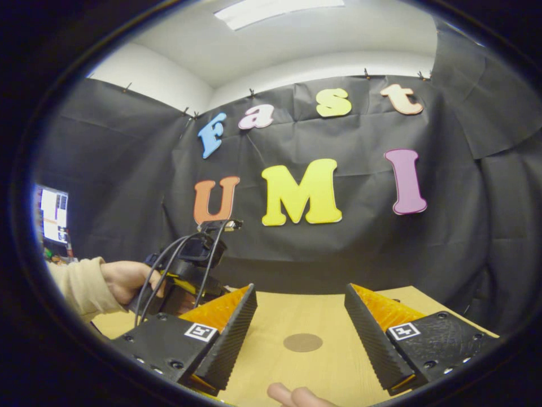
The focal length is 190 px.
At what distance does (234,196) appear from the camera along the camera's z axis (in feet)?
2.903

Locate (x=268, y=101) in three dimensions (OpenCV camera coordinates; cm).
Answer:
(-5.0, -78.2, 105.0)

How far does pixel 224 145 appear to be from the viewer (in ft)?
3.462

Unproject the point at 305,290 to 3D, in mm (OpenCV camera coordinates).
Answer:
(126, 400, 650)

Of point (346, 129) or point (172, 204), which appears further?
point (172, 204)

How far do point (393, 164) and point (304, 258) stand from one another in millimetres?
560

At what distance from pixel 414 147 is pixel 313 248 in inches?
25.65

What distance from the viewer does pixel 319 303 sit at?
1.774 feet

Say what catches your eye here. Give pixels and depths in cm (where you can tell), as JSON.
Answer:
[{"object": "monitor", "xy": [54, 215]}, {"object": "coaster", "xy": [302, 342], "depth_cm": 31.5}]

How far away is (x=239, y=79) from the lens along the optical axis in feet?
6.125

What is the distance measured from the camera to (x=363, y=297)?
4.05 inches

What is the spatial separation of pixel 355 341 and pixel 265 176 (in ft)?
2.647

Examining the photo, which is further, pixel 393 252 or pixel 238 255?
pixel 238 255

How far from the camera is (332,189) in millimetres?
698

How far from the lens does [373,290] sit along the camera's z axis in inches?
21.73

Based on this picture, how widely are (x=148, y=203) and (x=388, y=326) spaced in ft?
4.399

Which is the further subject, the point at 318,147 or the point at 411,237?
the point at 318,147

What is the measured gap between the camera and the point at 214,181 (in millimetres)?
978
